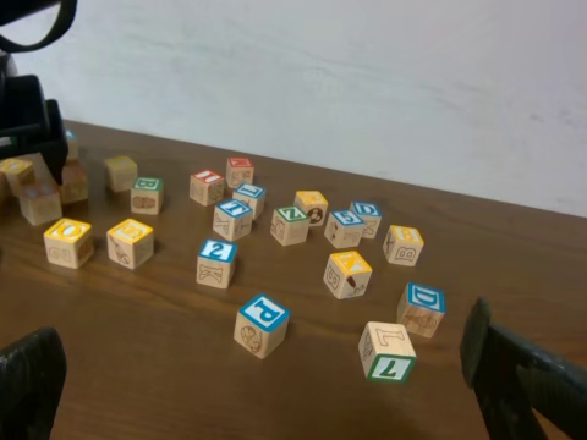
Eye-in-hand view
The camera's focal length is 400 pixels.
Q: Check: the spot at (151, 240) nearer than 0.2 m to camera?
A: nope
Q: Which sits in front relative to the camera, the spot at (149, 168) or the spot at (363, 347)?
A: the spot at (363, 347)
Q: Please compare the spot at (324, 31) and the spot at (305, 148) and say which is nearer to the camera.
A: the spot at (324, 31)
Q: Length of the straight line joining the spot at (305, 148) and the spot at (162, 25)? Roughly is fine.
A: roughly 0.27 m
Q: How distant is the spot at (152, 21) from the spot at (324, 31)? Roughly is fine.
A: roughly 0.24 m
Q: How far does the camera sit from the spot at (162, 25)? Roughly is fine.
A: roughly 0.54 m
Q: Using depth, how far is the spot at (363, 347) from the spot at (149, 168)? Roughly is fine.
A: roughly 0.37 m
